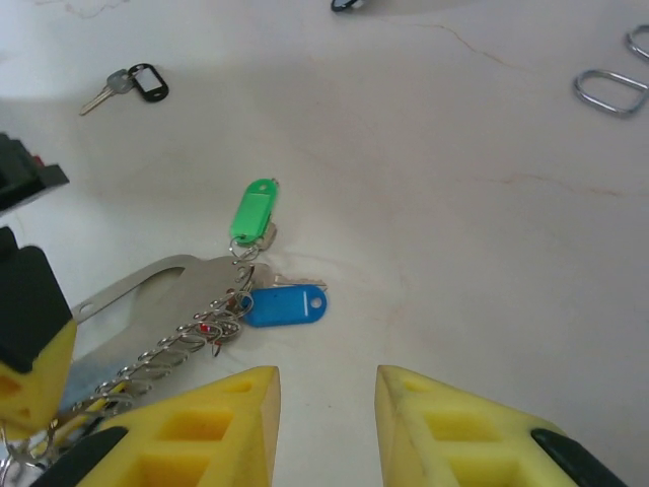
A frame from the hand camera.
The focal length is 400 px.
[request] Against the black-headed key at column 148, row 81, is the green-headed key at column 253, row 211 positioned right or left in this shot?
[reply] right
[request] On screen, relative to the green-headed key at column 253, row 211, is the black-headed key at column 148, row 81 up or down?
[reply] up
